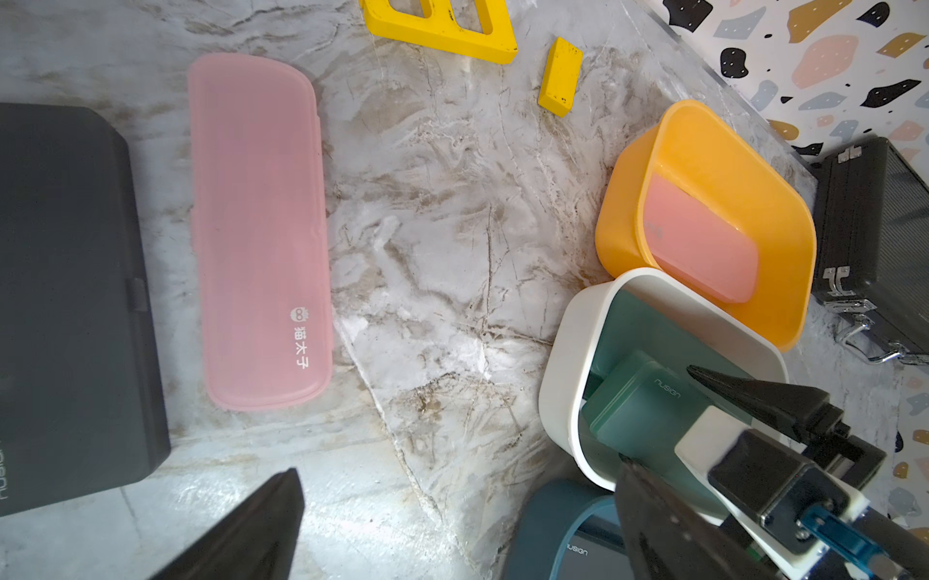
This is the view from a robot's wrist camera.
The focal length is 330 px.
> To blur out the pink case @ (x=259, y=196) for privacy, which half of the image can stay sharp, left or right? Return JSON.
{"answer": "right"}
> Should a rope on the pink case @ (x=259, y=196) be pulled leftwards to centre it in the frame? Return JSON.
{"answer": "no"}
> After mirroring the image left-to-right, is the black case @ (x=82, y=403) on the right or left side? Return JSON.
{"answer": "right"}
